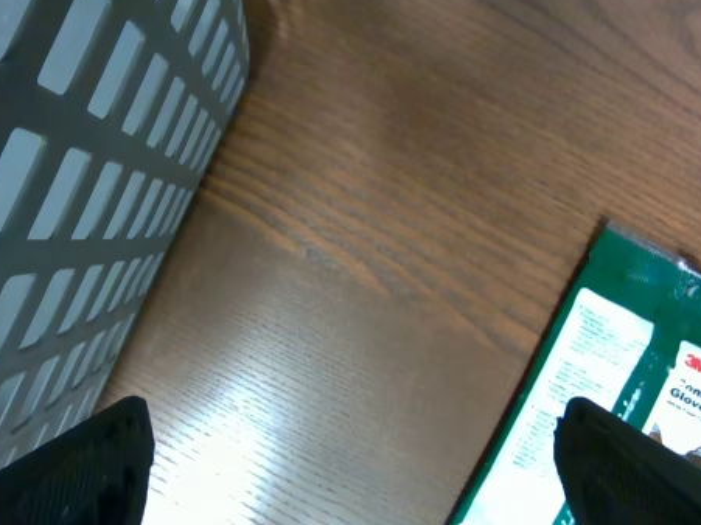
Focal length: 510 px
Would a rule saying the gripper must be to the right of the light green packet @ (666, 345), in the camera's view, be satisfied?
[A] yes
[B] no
[B] no
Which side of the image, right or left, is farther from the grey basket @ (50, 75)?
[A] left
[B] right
[B] right
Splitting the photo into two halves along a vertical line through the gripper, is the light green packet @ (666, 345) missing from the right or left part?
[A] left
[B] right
[A] left
